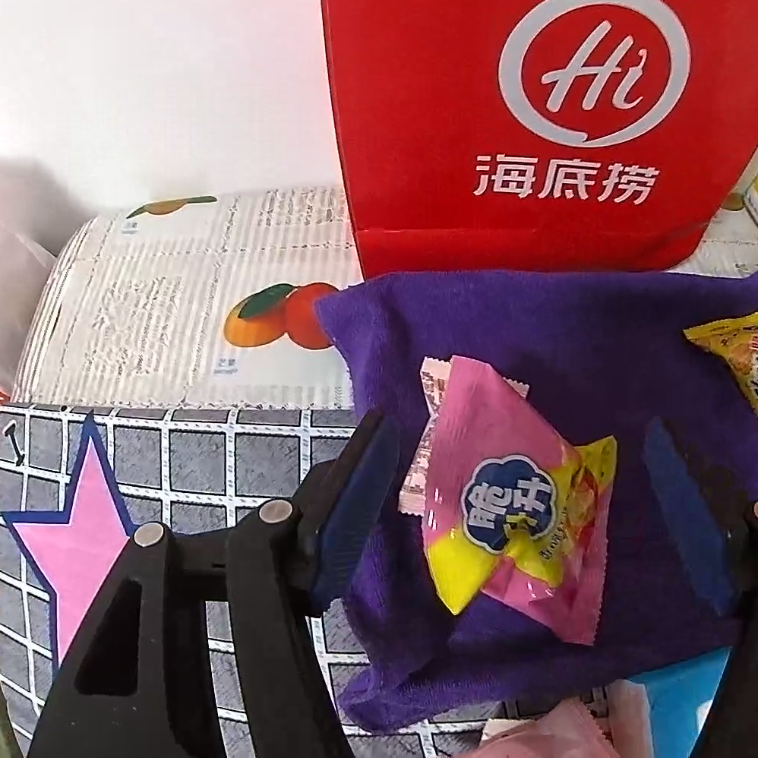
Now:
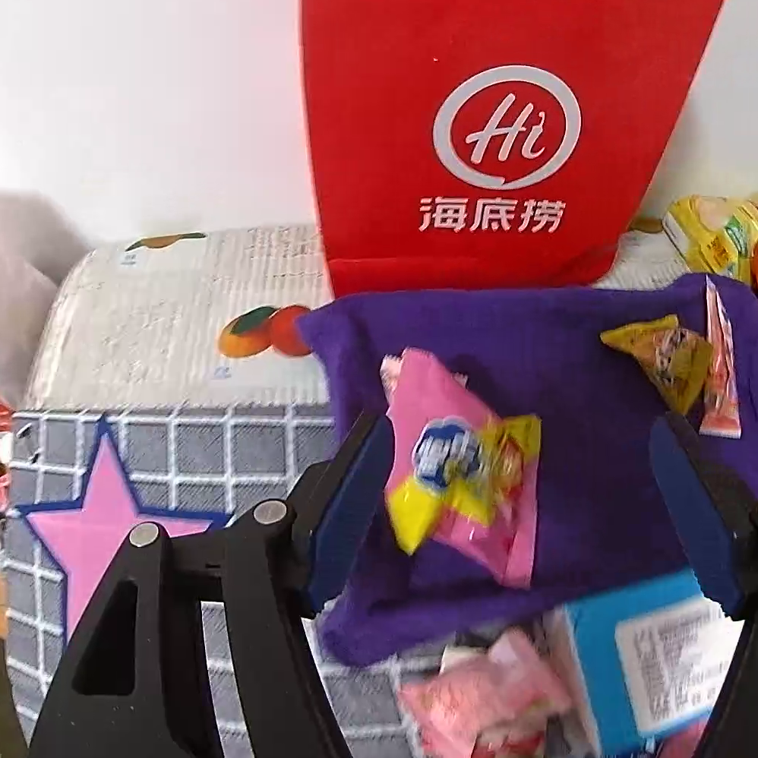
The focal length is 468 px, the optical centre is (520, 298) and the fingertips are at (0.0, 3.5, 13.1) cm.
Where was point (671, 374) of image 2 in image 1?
out of view
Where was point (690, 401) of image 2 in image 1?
out of view
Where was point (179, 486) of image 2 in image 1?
[174, 504]
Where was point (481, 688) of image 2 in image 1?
out of view
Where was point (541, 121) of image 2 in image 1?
[641, 61]
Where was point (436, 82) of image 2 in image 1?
[502, 1]
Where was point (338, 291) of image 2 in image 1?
[369, 268]
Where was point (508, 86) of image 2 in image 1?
[603, 11]
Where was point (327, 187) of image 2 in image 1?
[356, 135]
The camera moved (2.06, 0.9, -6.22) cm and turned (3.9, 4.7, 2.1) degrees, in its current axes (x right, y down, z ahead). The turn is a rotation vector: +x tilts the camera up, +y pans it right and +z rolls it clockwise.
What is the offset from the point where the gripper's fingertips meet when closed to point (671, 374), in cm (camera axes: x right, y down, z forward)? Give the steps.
Same point in image 1: out of view, so can't triangulate
Estimated depth ≈ 30.8 cm
Right of the camera ≈ 10.4 cm
Down from the camera ≈ 5.2 cm
Offset = (right, down, depth) − fingertips = (10.4, 5.2, 30.8) − (0.0, 3.5, 13.1) = (10.4, 1.7, 17.7) cm
Between the fingers? no
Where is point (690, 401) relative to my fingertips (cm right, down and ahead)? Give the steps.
Same point in image 1: out of view, so can't triangulate
Estimated depth ≈ 30.7 cm
Right of the camera ≈ 11.9 cm
Down from the camera ≈ 7.2 cm
Offset = (right, down, depth) − fingertips = (11.9, 7.2, 30.7) − (0.0, 3.5, 13.1) = (11.9, 3.7, 17.6) cm
Between the fingers? no
